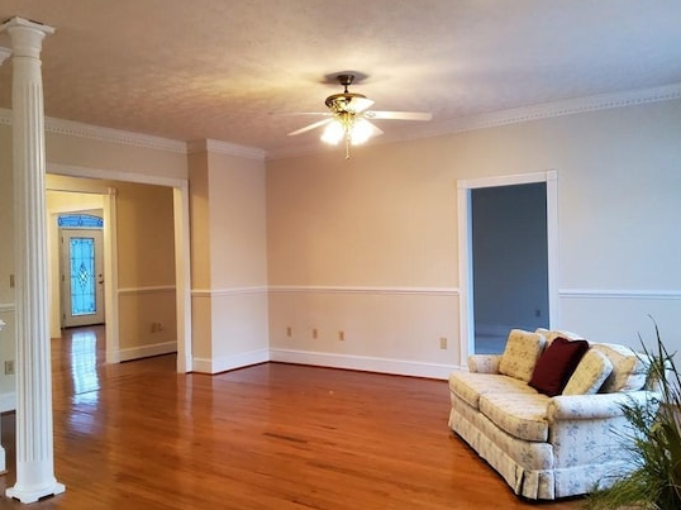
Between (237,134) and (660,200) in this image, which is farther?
(237,134)

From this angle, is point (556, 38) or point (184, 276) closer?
point (556, 38)

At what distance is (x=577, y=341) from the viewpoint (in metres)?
3.65

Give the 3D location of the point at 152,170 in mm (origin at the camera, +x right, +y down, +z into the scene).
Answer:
(-2140, -965, 6371)

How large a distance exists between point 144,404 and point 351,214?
3082mm

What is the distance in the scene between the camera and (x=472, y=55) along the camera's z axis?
12.8 ft

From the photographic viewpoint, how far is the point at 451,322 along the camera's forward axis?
19.6ft

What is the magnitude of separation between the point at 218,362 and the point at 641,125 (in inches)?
198

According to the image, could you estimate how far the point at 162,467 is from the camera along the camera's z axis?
3.62m

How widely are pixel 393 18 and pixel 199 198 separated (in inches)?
157

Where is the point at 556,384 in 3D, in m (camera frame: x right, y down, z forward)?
(1.36, 0.82, 3.55)

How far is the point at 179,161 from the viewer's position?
21.8 feet

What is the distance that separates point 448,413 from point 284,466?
1.71 m

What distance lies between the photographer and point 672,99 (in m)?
4.84

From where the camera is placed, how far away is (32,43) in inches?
127

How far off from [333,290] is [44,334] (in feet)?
13.1

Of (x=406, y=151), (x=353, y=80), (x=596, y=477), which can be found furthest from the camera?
(x=406, y=151)

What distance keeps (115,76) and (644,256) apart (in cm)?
463

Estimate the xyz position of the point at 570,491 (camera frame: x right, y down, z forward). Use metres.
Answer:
(1.24, 1.28, 3.03)

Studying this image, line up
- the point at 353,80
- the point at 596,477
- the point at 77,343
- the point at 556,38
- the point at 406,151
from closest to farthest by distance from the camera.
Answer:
the point at 596,477 → the point at 556,38 → the point at 353,80 → the point at 406,151 → the point at 77,343

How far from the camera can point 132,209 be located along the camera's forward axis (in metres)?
7.77

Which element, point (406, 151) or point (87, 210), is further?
point (87, 210)

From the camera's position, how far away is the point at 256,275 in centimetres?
725
